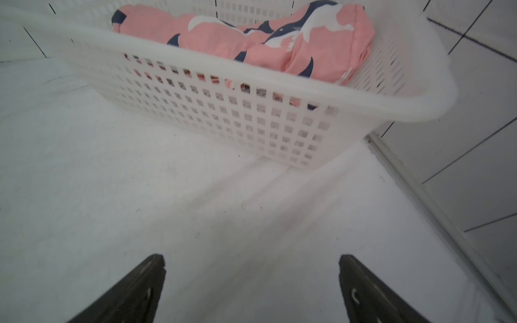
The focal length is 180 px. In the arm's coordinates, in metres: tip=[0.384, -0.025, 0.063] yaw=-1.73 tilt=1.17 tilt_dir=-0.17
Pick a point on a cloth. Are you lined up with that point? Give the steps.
Cloth: pixel (315, 44)
Where the gripper would land if lowered vertically: (252, 282)
Offset right in the picture ~ 0.063 m
Offset up in the picture ~ 0.194 m
Picture right, in the arm's axes = (cos(yaw), sin(yaw)) = (cos(-1.73), sin(-1.73)) = (-0.159, -0.987)
Picture up, in the arm's axes = (-sin(yaw), cos(yaw)) = (0.987, -0.159)
Move = offset right * picture right + offset up * picture up = 0.063 * (-0.159, -0.987) + 0.194 * (0.987, -0.159) = (0.181, -0.093) m
Target = tip + move = (0.384, -0.025) + (0.181, -0.093) = (0.565, -0.118) m
Distance to move = sqrt(0.181**2 + (-0.093)**2) = 0.203 m
Lined up (within 0.02 m)? 0.203 >= 0.02, so no
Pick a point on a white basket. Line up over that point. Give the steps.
White basket: pixel (216, 106)
Where the gripper would land if lowered vertically: (252, 282)
Offset right in the picture ~ -0.034 m
Offset up in the picture ~ 0.110 m
Picture right, in the arm's axes = (cos(yaw), sin(yaw)) = (cos(-1.73), sin(-1.73)) = (-0.159, -0.987)
Picture up, in the arm's axes = (-sin(yaw), cos(yaw)) = (0.987, -0.159)
Move = offset right * picture right + offset up * picture up = -0.034 * (-0.159, -0.987) + 0.110 * (0.987, -0.159) = (0.114, 0.016) m
Target = tip + move = (0.384, -0.025) + (0.114, 0.016) = (0.498, -0.009) m
Distance to move = sqrt(0.114**2 + 0.016**2) = 0.115 m
Lined up before moving (within 0.02 m)? 0.115 >= 0.02, so no
